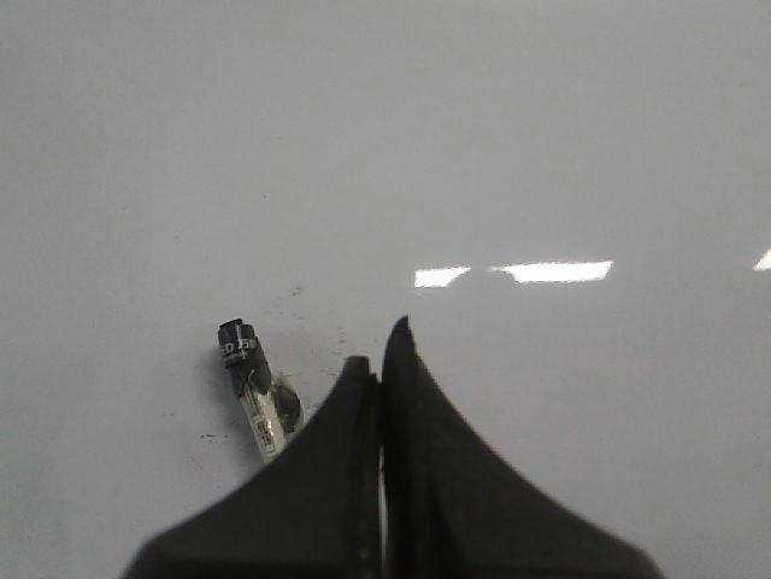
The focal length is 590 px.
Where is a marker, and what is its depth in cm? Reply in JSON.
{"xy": [247, 387], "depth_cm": 31.9}
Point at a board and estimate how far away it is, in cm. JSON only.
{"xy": [542, 144], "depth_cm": 36.9}
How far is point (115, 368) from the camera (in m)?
0.344
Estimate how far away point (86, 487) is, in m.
0.332
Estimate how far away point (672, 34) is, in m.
0.378
